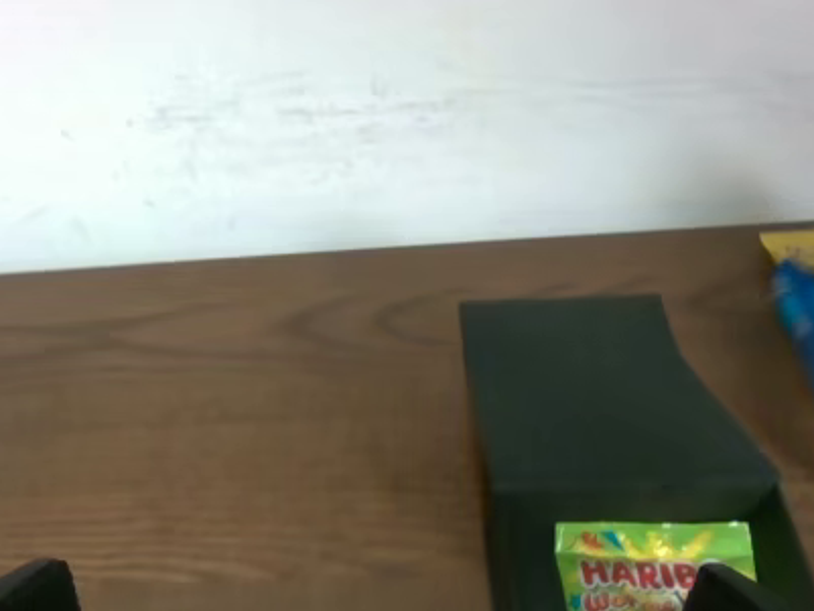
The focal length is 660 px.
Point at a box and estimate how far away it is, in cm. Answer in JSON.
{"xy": [616, 445], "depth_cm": 49.7}
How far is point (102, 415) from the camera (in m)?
0.609
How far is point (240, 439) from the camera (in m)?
0.588
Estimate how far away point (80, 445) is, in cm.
59.1
